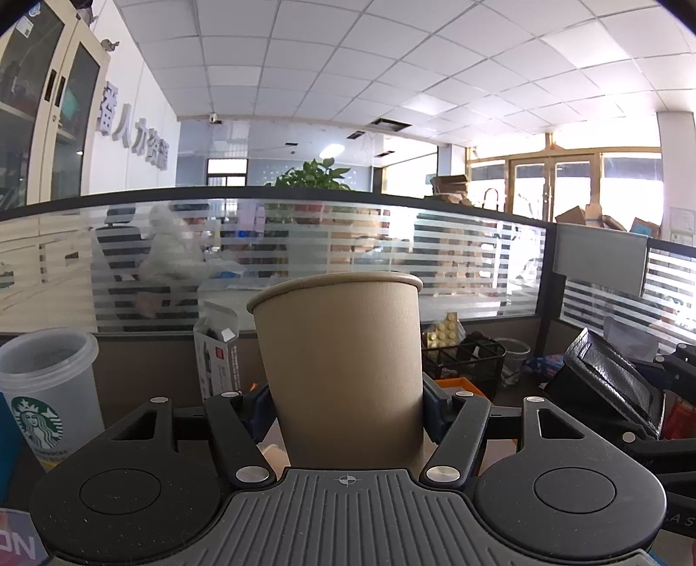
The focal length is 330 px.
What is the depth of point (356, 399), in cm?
9.4
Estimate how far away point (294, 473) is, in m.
0.061
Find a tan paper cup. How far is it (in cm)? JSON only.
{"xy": [342, 361], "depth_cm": 9.4}
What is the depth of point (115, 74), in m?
1.448
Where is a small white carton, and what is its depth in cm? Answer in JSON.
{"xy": [217, 361], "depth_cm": 40.7}
